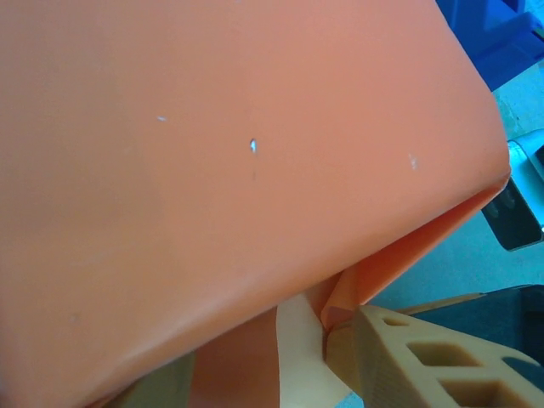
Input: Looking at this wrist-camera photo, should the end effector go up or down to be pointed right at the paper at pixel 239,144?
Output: Up
